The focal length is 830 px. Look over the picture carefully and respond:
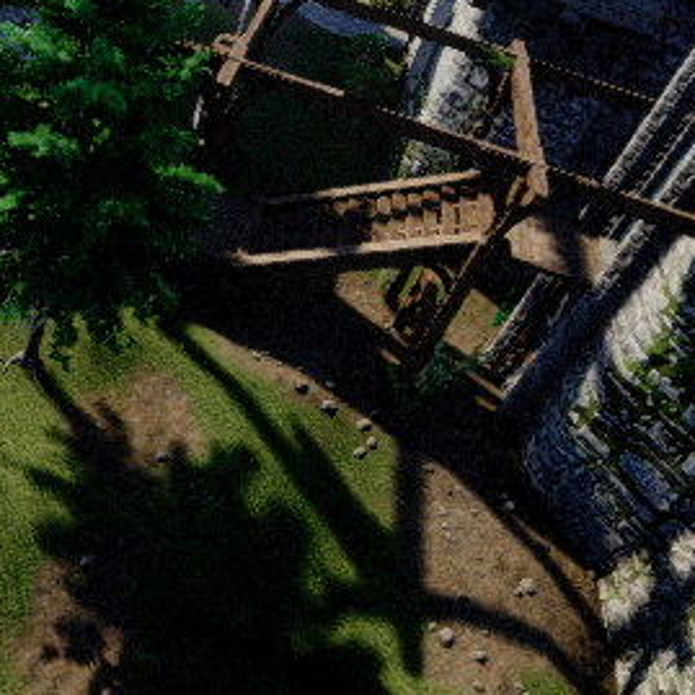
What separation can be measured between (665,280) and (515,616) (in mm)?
7384

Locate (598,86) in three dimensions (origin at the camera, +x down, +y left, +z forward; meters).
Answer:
(-6.20, -5.62, 21.72)

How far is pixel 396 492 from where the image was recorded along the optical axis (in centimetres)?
1892

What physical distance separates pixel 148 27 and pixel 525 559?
43.9ft

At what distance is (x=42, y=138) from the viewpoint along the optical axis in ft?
39.4

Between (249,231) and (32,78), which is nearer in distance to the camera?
(32,78)

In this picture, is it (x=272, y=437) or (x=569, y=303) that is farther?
(x=569, y=303)

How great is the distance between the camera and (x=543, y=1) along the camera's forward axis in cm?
2439

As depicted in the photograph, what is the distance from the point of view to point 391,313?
84.3 ft

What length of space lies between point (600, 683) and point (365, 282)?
12964 millimetres

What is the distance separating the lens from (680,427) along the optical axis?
18159 millimetres

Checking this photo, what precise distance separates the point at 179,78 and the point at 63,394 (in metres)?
7.55

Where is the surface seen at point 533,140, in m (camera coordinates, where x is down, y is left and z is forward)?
(-4.09, -3.43, 17.78)

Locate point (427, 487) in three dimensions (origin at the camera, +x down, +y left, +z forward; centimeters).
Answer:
(316, -159, 1940)

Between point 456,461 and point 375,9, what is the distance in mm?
11021

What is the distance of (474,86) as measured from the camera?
2683 centimetres

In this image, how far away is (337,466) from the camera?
61.2ft

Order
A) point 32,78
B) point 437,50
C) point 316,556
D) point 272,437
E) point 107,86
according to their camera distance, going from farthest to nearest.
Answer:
1. point 437,50
2. point 272,437
3. point 316,556
4. point 32,78
5. point 107,86

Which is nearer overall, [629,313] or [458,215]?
[629,313]

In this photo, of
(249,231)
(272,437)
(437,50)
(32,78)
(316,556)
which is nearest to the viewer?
(32,78)

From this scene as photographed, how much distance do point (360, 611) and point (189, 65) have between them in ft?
35.5

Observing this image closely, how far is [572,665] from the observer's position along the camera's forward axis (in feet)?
58.5

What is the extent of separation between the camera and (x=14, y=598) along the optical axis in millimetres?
13829
